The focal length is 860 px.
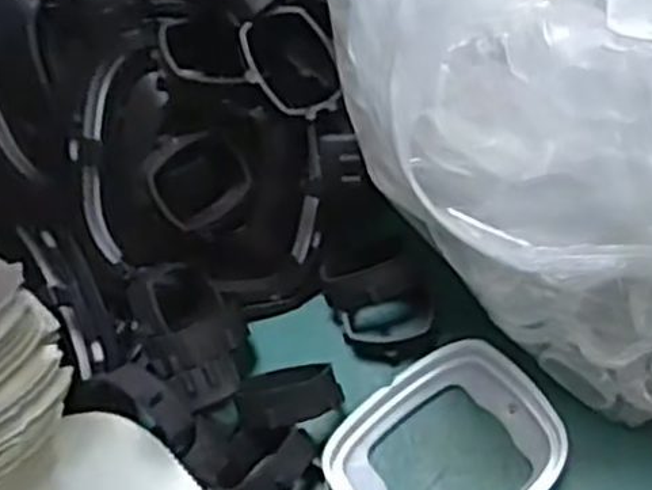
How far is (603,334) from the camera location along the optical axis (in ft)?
1.23

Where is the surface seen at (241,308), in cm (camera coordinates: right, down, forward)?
(-3.8, 3.3, 45.1)

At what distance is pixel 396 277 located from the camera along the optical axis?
1.443 ft

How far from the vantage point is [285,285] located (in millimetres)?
465

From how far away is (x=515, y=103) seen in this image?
0.29 metres

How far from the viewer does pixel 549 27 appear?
28.6 centimetres

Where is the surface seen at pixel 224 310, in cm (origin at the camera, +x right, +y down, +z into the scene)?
(-4.5, 3.3, 44.1)

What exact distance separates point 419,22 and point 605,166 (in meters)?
0.08

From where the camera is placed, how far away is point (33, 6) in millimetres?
464

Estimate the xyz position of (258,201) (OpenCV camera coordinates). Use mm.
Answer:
(-29, -20, 449)

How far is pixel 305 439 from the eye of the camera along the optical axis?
16.31 inches

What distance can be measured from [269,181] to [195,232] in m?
0.05

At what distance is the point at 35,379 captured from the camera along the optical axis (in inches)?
14.22

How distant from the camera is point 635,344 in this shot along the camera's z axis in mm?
369
